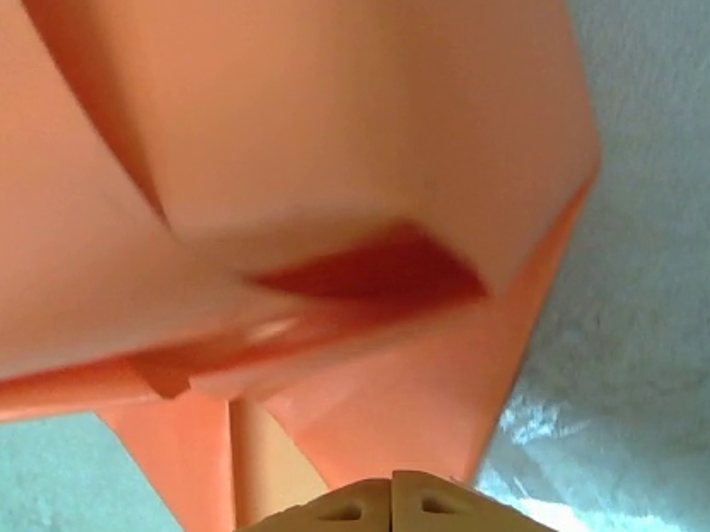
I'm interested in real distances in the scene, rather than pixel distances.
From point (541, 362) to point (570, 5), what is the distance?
56 mm

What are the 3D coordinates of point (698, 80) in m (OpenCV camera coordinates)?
(0.048, -0.026, 0.091)

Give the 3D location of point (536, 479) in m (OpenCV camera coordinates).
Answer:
(0.031, 0.036, 0.112)

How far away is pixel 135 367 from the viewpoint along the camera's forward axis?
124mm

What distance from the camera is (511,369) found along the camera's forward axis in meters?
0.111

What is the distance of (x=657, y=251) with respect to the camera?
0.317 feet

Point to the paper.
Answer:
(364,167)

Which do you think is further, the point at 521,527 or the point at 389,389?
the point at 389,389

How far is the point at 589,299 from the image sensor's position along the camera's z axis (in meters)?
0.103

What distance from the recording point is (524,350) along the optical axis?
4.31 inches

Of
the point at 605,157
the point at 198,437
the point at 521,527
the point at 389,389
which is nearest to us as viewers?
the point at 521,527

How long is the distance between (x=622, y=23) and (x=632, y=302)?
41 millimetres

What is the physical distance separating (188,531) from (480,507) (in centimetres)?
9.7

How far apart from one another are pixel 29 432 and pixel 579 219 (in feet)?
0.526

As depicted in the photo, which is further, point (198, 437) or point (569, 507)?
point (198, 437)

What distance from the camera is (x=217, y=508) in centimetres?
14.7

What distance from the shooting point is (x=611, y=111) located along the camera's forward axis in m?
0.097

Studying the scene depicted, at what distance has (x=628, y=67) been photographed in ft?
0.312
